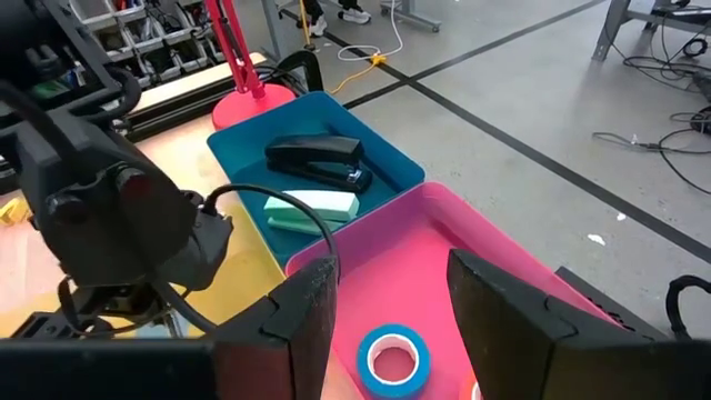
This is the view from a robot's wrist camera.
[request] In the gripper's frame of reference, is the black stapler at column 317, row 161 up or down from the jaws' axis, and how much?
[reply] 5.9 cm down.
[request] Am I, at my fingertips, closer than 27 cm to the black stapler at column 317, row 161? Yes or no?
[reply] No.
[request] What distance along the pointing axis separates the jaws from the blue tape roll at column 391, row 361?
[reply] Approximately 15.6 cm.
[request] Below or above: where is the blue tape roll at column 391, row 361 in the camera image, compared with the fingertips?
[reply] Below.
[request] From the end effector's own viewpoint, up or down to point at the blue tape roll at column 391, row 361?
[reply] Down.
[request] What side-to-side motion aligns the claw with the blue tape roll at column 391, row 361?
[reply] 2.0 cm to the right.
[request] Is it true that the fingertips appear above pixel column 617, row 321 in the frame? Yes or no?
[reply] Yes.
